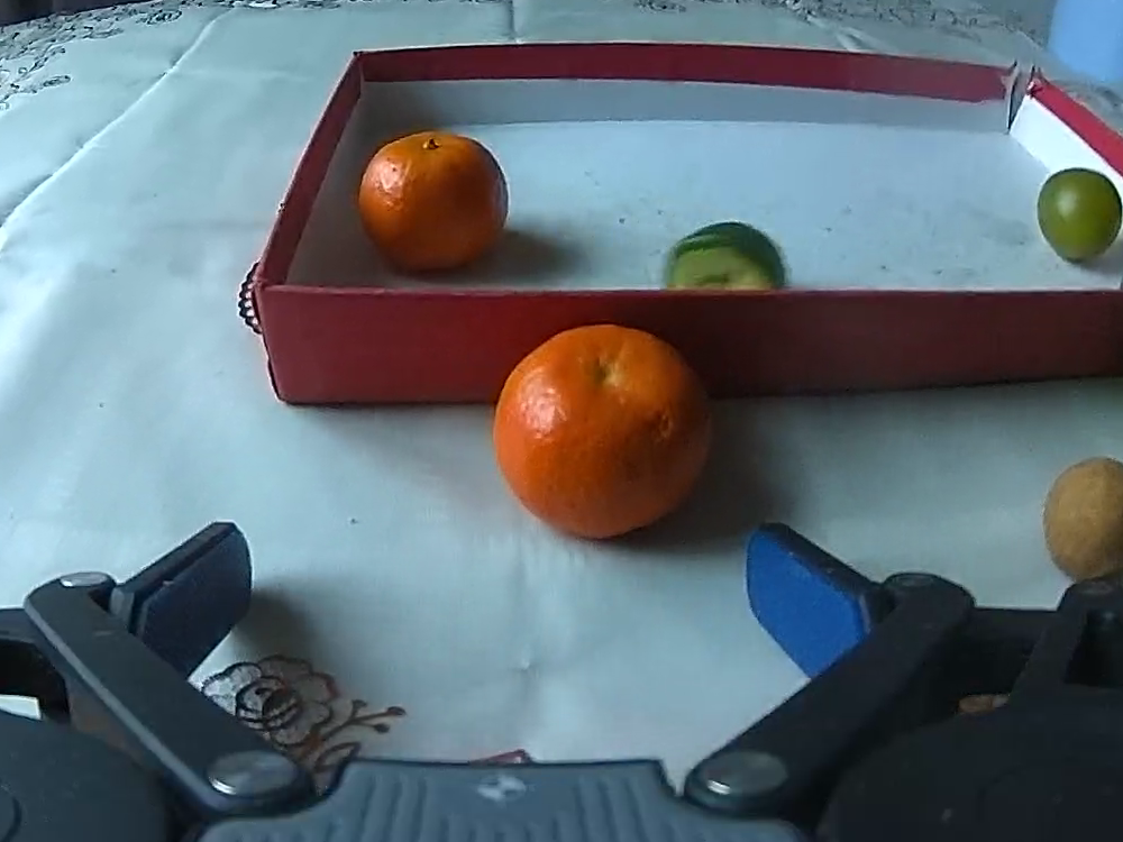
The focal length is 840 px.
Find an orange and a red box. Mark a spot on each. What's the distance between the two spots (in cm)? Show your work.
Orange: pixel (601, 426), depth ≈ 15.4 cm
Red box: pixel (676, 153), depth ≈ 31.7 cm
Gap in the image plane ≈ 10.0 cm
Depth gap = 31.7 − 15.4 = 16.3 cm
Total distance = √(gap in the image plane² + depth gap²) = √(10.0² + 16.3²) = 19.1 cm
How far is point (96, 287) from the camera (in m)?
0.247
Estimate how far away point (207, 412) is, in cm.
19.8
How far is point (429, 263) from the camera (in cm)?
24.0
